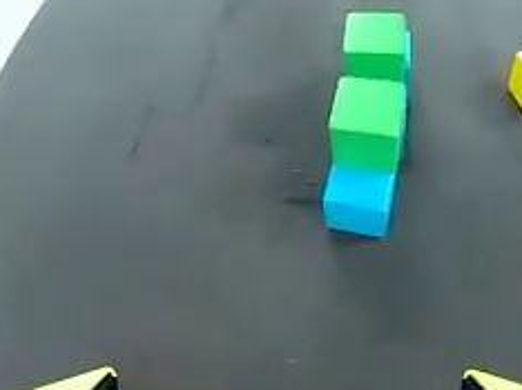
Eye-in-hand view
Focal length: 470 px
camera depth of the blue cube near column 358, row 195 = 8.4 in.
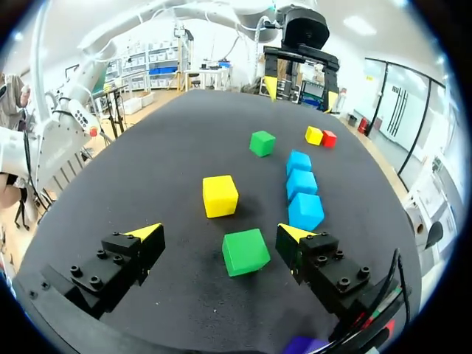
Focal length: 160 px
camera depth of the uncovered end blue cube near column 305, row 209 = 5.4 in.
